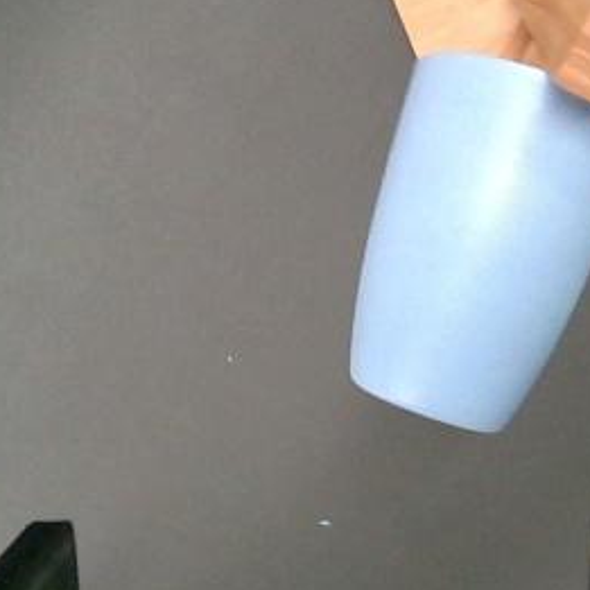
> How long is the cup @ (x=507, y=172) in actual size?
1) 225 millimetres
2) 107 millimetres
2
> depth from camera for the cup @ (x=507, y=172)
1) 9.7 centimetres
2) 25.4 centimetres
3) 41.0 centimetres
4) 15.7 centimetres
2
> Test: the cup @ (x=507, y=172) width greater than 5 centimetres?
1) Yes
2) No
1
